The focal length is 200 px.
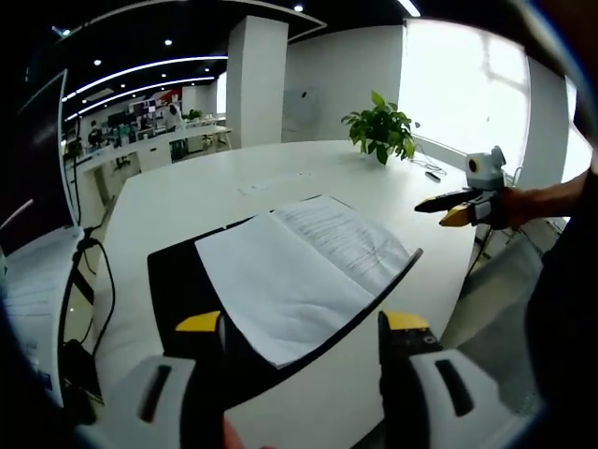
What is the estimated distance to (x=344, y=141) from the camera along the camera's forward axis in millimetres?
1506

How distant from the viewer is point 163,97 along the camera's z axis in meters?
4.55

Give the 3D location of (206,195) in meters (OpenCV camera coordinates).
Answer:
(-0.282, -0.085, 0.530)

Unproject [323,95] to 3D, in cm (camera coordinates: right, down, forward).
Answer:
(35.9, -207.4, 267.2)

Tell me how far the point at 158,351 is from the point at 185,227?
0.29 meters

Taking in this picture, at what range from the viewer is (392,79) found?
184.7 centimetres

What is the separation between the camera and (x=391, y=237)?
39.0 centimetres

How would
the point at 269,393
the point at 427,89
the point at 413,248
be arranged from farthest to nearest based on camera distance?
the point at 427,89, the point at 413,248, the point at 269,393

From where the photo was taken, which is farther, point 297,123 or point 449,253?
point 297,123

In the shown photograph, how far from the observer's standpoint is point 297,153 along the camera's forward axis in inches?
39.00

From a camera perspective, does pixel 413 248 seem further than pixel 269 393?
Yes

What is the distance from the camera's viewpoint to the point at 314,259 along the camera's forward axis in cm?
33.4

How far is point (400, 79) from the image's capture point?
1.79 metres

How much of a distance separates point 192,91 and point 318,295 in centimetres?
794.9

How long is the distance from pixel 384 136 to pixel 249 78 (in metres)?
2.37

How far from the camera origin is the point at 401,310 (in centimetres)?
25.6

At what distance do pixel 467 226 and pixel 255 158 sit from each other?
92.2 centimetres

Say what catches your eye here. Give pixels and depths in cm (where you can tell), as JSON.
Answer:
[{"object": "white pillar", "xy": [254, 85], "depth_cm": 224.3}, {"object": "bright window", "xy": [459, 93]}, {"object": "plant", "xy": [378, 131], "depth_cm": 82.7}]
